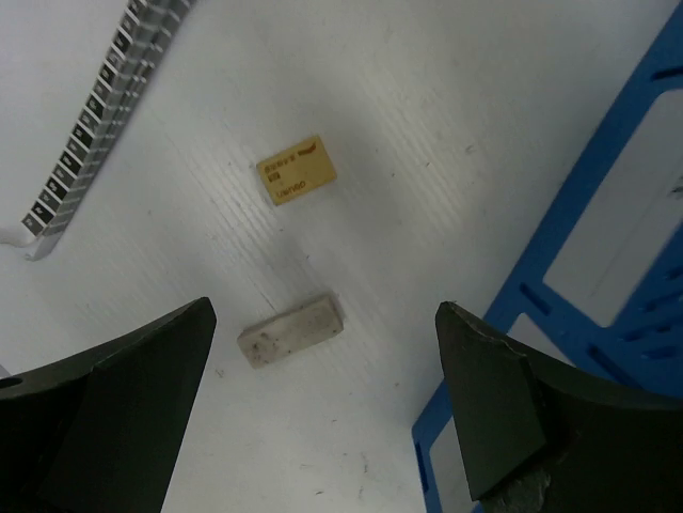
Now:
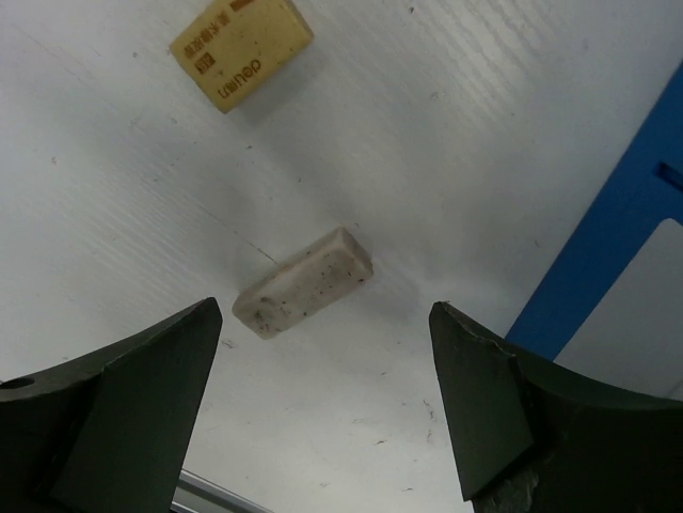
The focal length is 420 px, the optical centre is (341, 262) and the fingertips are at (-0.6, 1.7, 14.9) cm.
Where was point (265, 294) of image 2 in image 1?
[264, 331]
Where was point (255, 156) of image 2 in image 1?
[283, 236]
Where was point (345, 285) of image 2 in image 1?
[322, 334]
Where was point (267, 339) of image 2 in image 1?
[256, 368]
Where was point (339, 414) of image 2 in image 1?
[290, 456]
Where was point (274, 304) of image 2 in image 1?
[269, 339]
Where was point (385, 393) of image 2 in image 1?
[332, 441]
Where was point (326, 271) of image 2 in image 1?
[312, 320]
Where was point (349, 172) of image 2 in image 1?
[340, 258]
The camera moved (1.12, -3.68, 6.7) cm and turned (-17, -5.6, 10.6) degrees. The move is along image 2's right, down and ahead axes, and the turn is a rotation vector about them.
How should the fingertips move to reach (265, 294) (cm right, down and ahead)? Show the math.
Match in image 1: (264, 331)
Lens distortion: small
Without the rotation = (264, 331) rotated by (17, 5.6, -10.6) degrees = (309, 215)
Parallax in y = 215 - 294 = -79 px
Pixels from centre = 215 - 262 = -47 px
Depth = (focal length * move down - pixels from centre * move ahead) / parallax = (420 * (-3.68) - (-47) * 6.7) / (-79) = (-1545.6 - (-314.9)) / (-79) = -1230.7 / (-79) = 15.6 cm
Right of the camera = (x - centre x) * depth / focal length = (265 - 341) * 15.6 / 420 = -2.8 cm
Down from the camera = (y - centre y) * depth / focal length = (294 - 262) * 15.6 / 420 = 1.2 cm
Offset = (right, down, depth) - fingertips = (-2.8, 1.2, 15.6) - (-0.6, 1.7, 14.9) = (-2.2, -0.5, 0.7) cm
Between the fingers? maybe
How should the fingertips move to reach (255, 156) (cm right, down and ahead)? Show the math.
Match in image 1: (283, 236)
Lens distortion: small
Without the rotation = (283, 236) rotated by (17, 5.6, -10.6) degrees = (306, 114)
Parallax in x = 306 - 255 = 51 px
Pixels from centre = 306 - 341 = -35 px
Depth = (focal length * move right - pixels from centre * move ahead) / parallax = (420 * 1.12 - (-35) * 6.7) / 51 = (470.4 - (-234.5)) / 51 = 704.9 / 51 = 13.8 cm
Right of the camera = (x - centre x) * depth / focal length = (255 - 341) * 13.8 / 420 = -2.8 cm
Down from the camera = (y - centre y) * depth / focal length = (156 - 262) * 13.8 / 420 = -3.5 cm
Offset = (right, down, depth) - fingertips = (-2.8, -3.5, 13.8) - (-0.6, 1.7, 14.9) = (-2.2, -5.2, -1.1) cm
Between the fingers? no
